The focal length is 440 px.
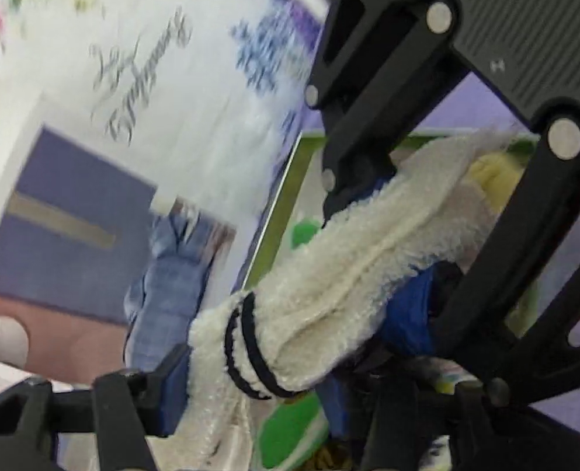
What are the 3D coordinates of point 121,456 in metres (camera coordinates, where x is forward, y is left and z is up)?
(0.065, 0.029, -0.039)

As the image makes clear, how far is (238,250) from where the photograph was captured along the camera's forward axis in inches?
16.85

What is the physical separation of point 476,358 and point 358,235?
0.047 m

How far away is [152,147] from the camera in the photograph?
35.0 cm

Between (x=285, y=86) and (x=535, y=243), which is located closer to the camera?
(x=535, y=243)

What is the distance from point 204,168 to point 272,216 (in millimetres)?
88

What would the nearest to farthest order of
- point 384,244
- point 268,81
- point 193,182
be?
1. point 384,244
2. point 193,182
3. point 268,81

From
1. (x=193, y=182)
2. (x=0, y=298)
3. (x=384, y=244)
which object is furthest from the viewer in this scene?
(x=193, y=182)

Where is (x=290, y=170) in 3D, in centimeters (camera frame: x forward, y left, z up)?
(36.4, -0.1, 5.5)

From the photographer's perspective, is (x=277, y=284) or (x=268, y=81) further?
(x=268, y=81)

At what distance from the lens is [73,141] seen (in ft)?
0.862

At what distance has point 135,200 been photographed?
0.323 metres

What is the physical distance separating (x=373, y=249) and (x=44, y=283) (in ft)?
0.830

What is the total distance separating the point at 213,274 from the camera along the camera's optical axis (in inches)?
16.07

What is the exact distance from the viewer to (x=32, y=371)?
0.276 m

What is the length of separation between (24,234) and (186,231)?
14.9 cm

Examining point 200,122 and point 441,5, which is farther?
point 200,122

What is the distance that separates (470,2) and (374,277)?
75 millimetres

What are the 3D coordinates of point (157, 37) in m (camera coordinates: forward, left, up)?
(0.339, 0.112, 0.173)

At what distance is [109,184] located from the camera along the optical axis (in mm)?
299

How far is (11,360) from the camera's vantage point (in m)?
0.260

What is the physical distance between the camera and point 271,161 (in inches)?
17.90

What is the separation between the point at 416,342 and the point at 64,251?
260 mm
